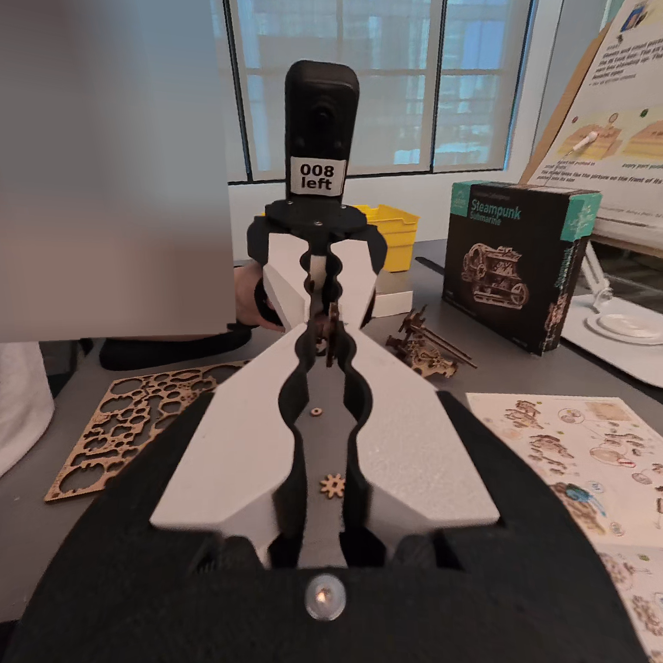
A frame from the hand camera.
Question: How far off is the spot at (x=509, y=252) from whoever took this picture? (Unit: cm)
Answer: 41.6 centimeters

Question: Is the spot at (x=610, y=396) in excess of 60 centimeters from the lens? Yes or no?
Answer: No

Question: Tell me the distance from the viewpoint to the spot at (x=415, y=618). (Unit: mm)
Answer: 46 millimeters

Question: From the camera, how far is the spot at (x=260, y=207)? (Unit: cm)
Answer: 288.1 centimeters

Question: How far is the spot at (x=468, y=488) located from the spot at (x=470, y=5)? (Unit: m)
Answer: 3.776 meters

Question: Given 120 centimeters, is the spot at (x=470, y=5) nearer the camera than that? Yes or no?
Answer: No

